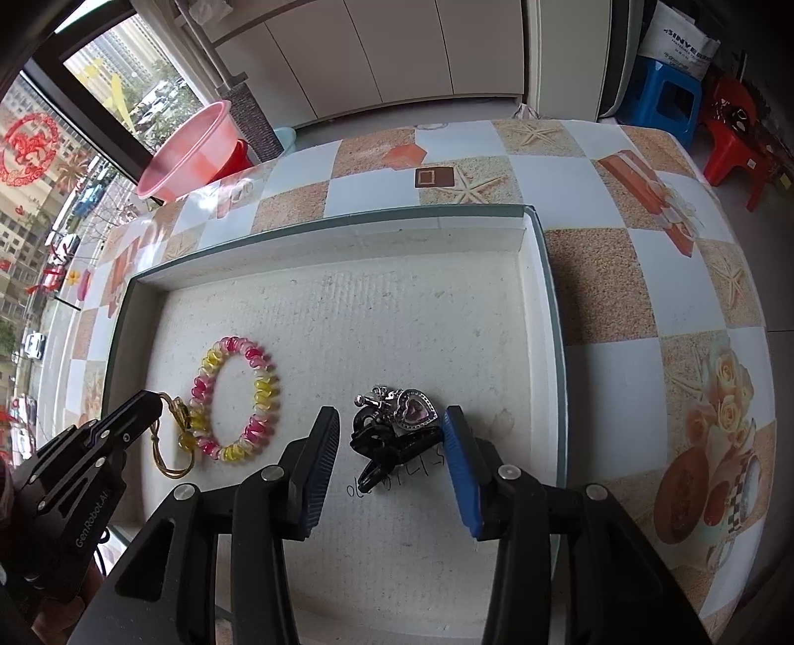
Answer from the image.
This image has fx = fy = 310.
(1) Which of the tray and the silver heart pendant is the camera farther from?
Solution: silver heart pendant
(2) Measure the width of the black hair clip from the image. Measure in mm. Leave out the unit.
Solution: 39
